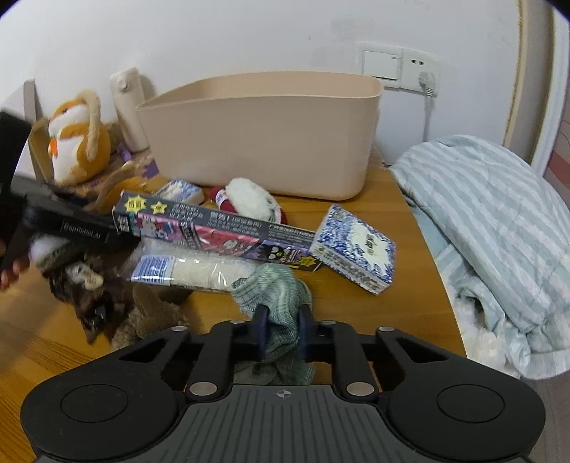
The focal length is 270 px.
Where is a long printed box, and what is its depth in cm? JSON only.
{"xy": [198, 227], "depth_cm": 17.6}
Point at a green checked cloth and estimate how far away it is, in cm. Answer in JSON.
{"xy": [274, 286], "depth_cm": 12.8}
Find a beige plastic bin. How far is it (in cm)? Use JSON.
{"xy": [298, 132], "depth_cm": 22.3}
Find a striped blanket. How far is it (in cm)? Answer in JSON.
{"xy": [497, 233], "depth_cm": 23.0}
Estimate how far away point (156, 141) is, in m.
0.282
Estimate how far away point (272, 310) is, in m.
0.120
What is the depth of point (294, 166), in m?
0.253
